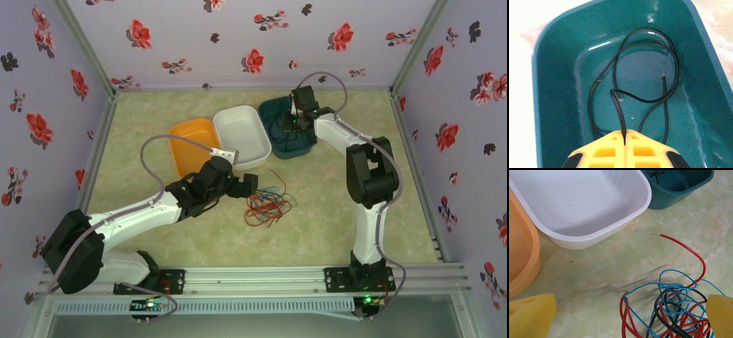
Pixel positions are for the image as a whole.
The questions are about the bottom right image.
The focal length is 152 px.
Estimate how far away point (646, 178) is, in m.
0.225
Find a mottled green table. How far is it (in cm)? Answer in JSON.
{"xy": [602, 268], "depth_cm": 22.3}
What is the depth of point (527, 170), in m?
0.241
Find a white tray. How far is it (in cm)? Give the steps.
Pixel: (602, 229)
Edges: (519, 201), (650, 201)
Apparent span = 650 − 519 = 131 px
Real span ≈ 15.5 cm
Depth = focal length × real span / apparent span = 152 × 15.5 / 131 = 18.0 cm
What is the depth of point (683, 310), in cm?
22.0
